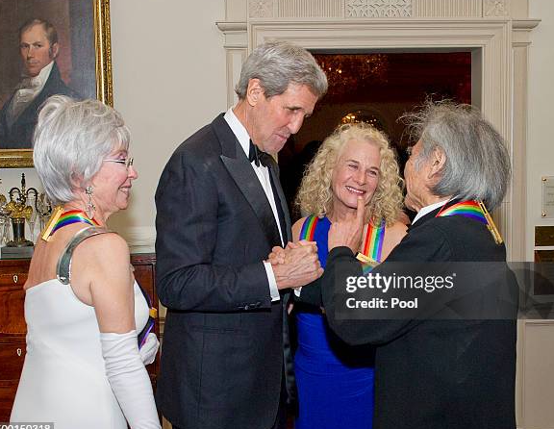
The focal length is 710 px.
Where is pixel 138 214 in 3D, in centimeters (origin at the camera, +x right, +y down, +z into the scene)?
(-84, 0, 434)

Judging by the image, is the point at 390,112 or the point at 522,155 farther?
the point at 390,112

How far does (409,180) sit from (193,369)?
870 millimetres

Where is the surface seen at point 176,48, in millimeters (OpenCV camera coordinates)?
(-611, -1010, 4317)

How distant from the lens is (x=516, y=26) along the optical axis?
4.40 metres

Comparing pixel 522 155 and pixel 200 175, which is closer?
pixel 200 175

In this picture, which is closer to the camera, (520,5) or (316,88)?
(316,88)

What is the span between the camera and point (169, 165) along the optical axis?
7.05 ft

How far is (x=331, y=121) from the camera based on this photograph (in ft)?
34.2

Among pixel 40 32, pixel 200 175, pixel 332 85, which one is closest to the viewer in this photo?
pixel 200 175

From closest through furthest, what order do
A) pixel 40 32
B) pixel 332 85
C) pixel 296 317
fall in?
1. pixel 296 317
2. pixel 40 32
3. pixel 332 85

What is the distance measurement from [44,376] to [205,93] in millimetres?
2765

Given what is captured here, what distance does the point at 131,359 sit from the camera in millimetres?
1791

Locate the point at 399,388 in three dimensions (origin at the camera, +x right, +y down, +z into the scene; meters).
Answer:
(0.33, 0.47, 1.92)

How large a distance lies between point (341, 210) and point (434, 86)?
23.7 feet

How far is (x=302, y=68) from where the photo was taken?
226 cm

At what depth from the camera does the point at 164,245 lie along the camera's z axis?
209cm

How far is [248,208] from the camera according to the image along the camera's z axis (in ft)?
7.14

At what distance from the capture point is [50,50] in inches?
163

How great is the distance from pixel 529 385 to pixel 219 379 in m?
3.09

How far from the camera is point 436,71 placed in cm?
977

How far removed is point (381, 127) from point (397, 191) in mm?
7271

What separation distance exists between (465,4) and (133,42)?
6.71 feet
